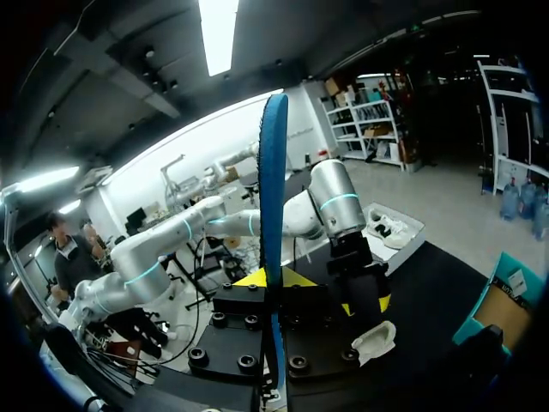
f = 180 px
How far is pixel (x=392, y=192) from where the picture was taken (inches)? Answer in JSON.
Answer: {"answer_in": 99.0}
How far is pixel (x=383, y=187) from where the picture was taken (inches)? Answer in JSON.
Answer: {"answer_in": 109.0}
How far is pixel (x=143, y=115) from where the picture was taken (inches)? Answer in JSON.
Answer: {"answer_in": 134.1}
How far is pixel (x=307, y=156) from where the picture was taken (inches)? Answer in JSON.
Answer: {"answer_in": 129.0}
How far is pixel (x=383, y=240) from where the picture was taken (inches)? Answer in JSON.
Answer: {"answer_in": 29.7}
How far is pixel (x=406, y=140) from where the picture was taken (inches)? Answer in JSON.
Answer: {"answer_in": 101.7}
